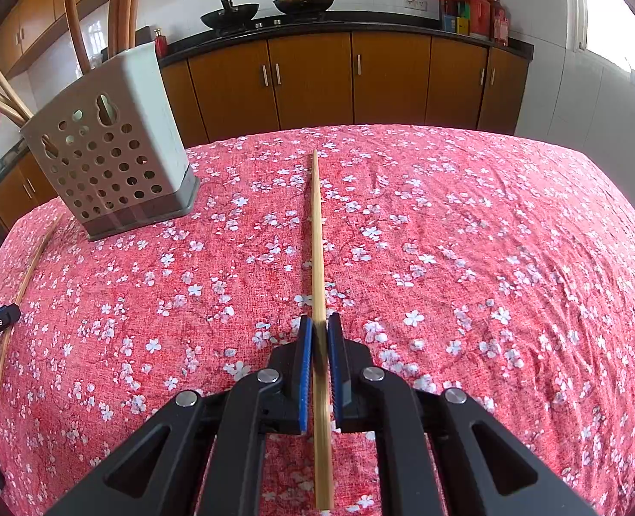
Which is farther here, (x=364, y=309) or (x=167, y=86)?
(x=167, y=86)

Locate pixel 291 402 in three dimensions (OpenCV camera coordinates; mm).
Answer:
(-7, 39, 65)

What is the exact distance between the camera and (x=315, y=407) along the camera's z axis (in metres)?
0.10

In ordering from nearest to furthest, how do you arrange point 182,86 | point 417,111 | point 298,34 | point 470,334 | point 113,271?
point 470,334 < point 113,271 < point 298,34 < point 182,86 < point 417,111

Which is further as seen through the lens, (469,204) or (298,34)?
(298,34)

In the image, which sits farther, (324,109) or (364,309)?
(324,109)

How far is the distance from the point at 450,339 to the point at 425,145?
0.718ft

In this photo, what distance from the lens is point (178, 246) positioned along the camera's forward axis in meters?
0.18

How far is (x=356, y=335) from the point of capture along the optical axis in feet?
0.42

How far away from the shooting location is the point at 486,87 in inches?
42.10

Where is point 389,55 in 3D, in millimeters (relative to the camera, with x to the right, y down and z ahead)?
(345, -977, 970)

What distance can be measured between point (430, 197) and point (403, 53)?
4.136ft

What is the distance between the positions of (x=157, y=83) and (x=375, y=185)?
7.70 inches

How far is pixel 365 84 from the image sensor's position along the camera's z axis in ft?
3.59

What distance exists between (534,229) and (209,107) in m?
1.36

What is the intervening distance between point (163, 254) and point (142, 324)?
2.31 inches

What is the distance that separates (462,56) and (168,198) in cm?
154.7

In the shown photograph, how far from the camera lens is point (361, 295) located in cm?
14.3

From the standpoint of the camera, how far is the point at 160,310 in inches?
5.64

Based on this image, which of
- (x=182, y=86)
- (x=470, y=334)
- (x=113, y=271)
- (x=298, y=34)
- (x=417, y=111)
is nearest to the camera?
(x=470, y=334)

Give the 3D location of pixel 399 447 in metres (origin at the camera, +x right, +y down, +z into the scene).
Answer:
(0.018, 0.041, 0.045)

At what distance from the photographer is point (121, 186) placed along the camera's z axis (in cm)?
16.8

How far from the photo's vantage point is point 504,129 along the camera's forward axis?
4.221 ft
